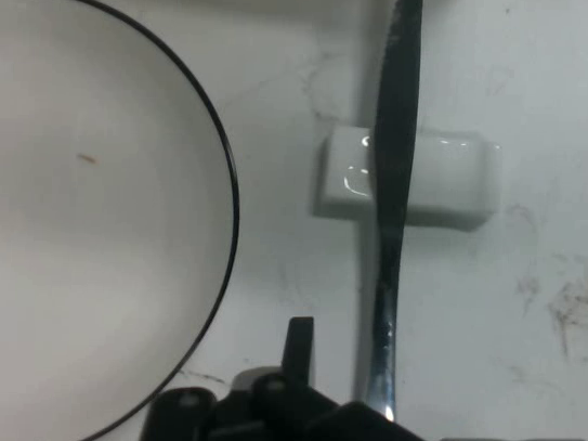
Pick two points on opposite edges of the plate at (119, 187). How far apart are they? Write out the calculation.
Real size ≈ 15.6 cm
Opposite edges: (119, 12), (119, 423)
Size in the image = 423 - 12 = 411 px
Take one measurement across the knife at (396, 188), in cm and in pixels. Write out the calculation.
Real size ≈ 1.3 cm
Opposite edges: (375, 187), (409, 190)
Size in the image = sqrt((409 - 375)^2 + (190 - 187)^2) = 34 px
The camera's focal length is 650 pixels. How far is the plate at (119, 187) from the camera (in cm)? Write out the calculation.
Depth = focal length * real size / size in the image = 650 * 15.6 / 411 = 24.7 cm
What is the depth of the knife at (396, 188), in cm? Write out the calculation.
Depth = focal length * real size / size in the image = 650 * 1.3 / 34 = 24.9 cm
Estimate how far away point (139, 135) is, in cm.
26.9
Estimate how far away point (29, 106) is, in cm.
26.8
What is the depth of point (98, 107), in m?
0.270
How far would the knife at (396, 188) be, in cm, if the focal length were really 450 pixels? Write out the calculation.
Depth = focal length * real size / size in the image = 450 * 1.3 / 34 = 17.2 cm
